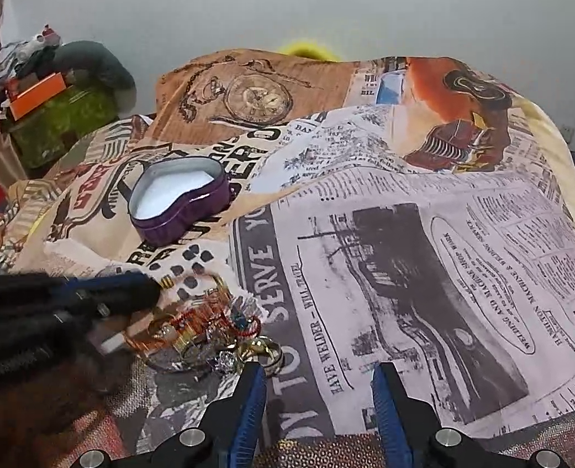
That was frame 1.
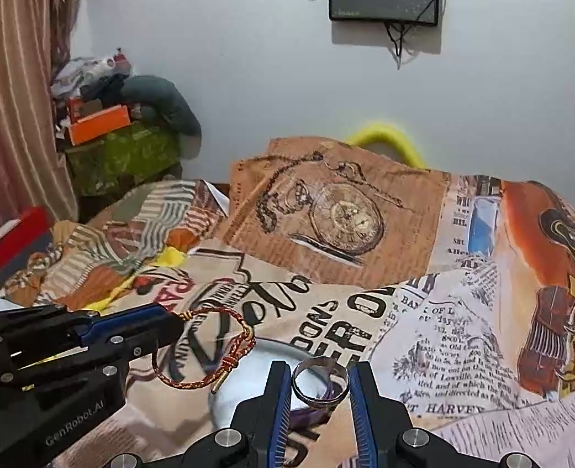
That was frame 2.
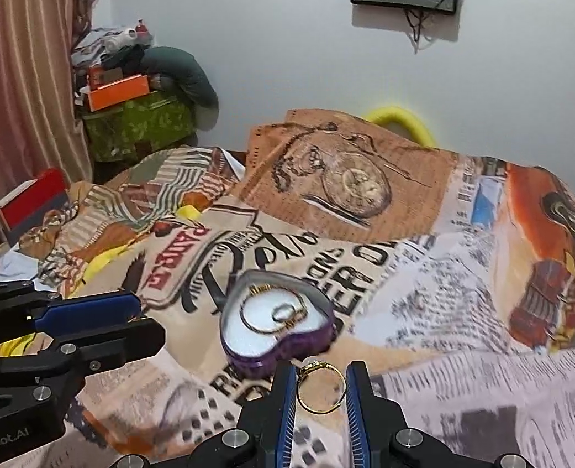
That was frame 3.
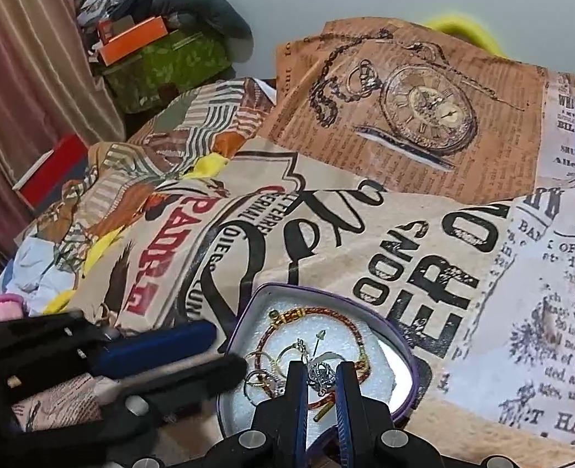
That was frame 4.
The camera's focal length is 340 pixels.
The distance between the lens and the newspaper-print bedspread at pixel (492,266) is 19.0 centimetres.
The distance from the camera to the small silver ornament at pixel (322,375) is 15.6 centimetres.
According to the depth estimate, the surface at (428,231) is 21.7 centimetres from the camera.
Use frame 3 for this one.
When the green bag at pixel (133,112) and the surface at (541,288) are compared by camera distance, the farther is the green bag at pixel (133,112).
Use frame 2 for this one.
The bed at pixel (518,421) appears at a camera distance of 19.9 centimetres.
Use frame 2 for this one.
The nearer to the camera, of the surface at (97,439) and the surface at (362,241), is the surface at (97,439).
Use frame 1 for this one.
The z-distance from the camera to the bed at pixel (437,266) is 21.8 centimetres.
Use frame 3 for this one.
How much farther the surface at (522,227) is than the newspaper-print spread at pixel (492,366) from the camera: 27.6 centimetres.
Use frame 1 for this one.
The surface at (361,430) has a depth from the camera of 11.3 centimetres.
